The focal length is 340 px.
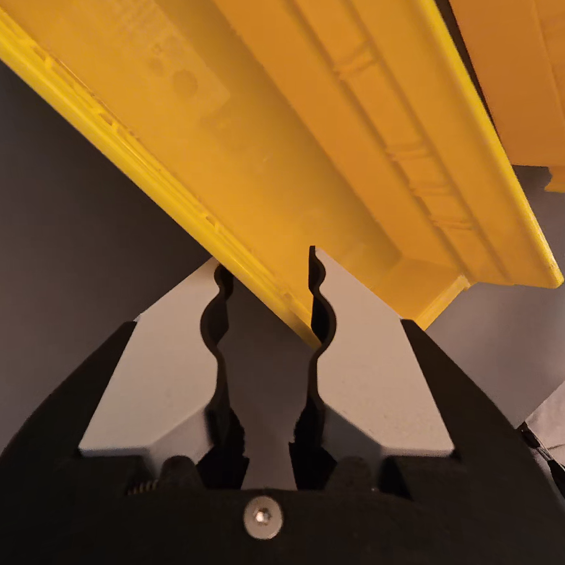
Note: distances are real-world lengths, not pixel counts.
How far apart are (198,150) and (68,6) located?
8.3cm

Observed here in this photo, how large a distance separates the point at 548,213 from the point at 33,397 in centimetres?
40.6

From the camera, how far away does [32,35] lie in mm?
151

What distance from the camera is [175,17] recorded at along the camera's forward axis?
0.557 ft

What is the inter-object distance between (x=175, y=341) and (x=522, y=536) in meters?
0.076

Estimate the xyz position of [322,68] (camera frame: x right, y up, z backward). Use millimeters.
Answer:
(18, 101, -160)

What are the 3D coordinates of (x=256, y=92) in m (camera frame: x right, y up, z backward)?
(-0.016, 0.109, -0.192)

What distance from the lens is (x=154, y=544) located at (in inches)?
1.85

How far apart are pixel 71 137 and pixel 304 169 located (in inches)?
5.07

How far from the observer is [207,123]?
0.189 metres

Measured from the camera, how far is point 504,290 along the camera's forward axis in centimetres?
30.2

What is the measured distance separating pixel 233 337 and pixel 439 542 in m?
0.186

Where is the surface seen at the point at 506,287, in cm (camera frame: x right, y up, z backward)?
(19.5, -0.4, -30.2)

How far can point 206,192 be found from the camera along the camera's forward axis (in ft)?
0.645

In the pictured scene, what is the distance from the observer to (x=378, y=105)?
15.5 centimetres

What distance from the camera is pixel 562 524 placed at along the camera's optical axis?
0.177ft

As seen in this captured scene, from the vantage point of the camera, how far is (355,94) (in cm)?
15.9

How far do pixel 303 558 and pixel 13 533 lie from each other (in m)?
0.045
